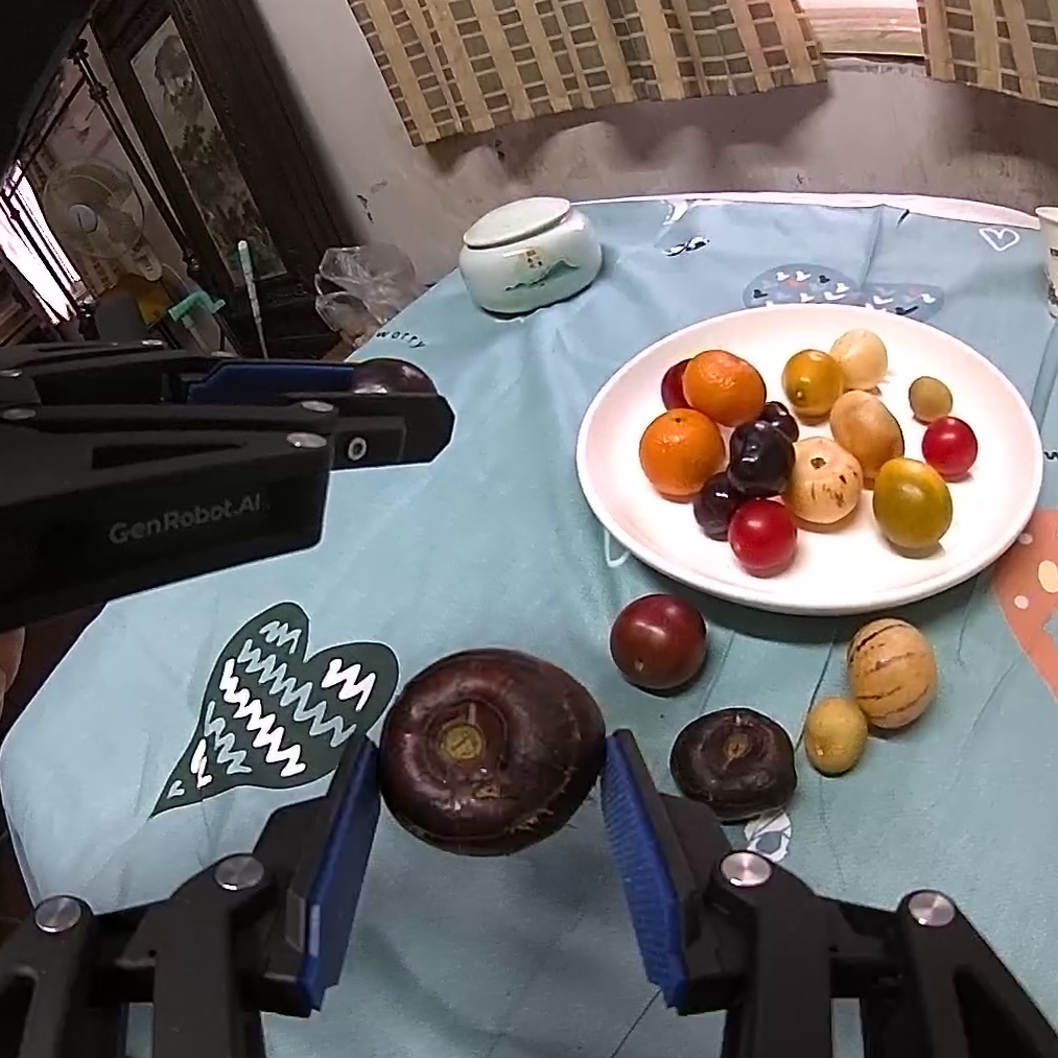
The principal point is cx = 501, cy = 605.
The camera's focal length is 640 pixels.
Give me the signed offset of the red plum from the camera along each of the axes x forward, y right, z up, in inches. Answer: (9.9, 2.5, -0.9)
